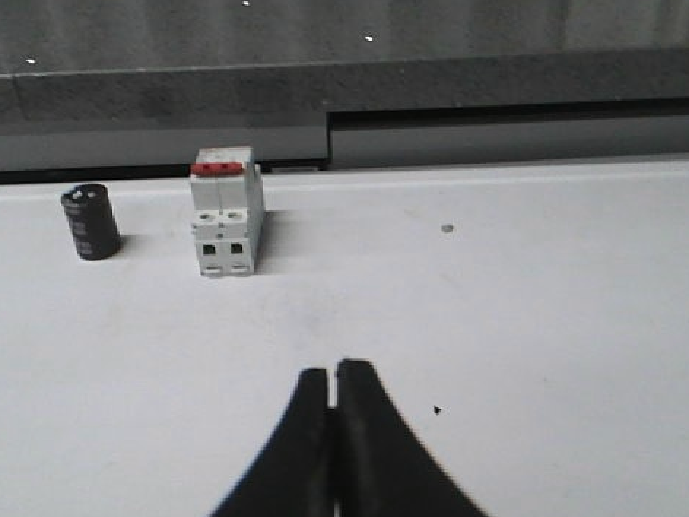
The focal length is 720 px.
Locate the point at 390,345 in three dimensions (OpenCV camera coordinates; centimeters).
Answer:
(2.6, 4.9, 41.1)

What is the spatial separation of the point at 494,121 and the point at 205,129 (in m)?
0.231

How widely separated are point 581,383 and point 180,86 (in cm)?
34.0

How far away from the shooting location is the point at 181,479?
343 mm

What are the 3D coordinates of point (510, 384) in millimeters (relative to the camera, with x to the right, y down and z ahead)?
(86, 66, 382)

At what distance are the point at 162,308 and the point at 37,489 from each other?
13.4 cm

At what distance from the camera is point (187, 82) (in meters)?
0.520

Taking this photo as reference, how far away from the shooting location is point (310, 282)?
461 millimetres

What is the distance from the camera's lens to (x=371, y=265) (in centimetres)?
47.4

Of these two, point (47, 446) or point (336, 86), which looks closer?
point (47, 446)

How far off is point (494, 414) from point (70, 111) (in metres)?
0.377

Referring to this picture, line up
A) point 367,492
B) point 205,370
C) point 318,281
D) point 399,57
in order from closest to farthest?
point 367,492 < point 205,370 < point 318,281 < point 399,57

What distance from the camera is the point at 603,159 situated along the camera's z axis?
572mm

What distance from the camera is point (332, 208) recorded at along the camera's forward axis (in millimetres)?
533

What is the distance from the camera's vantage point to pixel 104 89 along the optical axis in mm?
523

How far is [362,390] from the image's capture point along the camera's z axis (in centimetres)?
10.3

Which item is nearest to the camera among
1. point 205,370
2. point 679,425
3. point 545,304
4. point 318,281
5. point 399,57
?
point 679,425

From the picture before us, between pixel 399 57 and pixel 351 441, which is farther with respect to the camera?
pixel 399 57

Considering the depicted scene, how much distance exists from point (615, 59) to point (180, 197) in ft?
1.095

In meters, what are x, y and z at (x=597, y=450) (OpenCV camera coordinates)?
(0.118, 0.089, 0.346)

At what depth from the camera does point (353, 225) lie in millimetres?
514

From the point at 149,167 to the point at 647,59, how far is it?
1.264 ft

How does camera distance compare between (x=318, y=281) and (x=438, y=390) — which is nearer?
(x=438, y=390)
